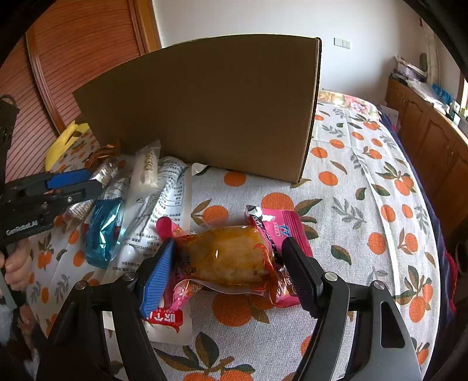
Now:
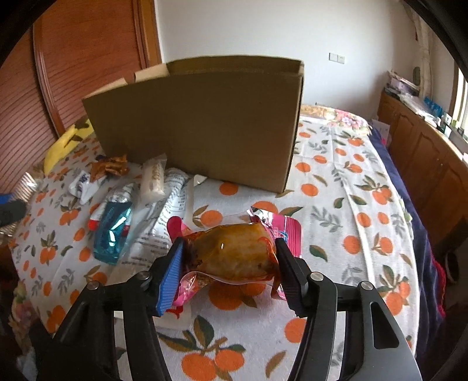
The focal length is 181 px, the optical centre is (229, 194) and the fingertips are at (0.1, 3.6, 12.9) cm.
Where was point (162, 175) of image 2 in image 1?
[156, 165]
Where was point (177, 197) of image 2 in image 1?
[172, 190]
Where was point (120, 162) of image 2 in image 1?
[112, 148]
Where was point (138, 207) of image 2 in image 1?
[129, 203]
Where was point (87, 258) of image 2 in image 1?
[80, 263]
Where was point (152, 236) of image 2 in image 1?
[144, 237]
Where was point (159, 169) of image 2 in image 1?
[152, 158]
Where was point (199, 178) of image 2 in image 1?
[198, 167]
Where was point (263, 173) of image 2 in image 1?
[274, 161]
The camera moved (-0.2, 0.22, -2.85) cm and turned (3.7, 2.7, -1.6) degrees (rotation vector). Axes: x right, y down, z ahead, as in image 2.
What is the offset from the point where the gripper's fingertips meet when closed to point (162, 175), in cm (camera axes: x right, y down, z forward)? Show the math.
In image 1: (156, 165)
Lens distortion: too large to triangulate
Depth: about 17.6 cm
Right of the camera: about -6.8 cm
Down from the camera: about -1.8 cm
From the fingertips = (right, down, depth) - fingertips = (-6.8, -1.8, 17.6) - (0.1, 3.6, 12.9) = (-6.9, -5.4, 4.7) cm
Between the fingers? no
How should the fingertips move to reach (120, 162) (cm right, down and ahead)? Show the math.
In image 1: (112, 148)
Lens distortion: too large to triangulate
Depth: about 21.7 cm
Right of the camera: about -15.1 cm
Down from the camera: about -4.4 cm
From the fingertips = (right, down, depth) - fingertips = (-15.1, -4.4, 21.7) - (0.1, 3.6, 12.9) = (-15.2, -8.0, 8.8) cm
Between the fingers? no
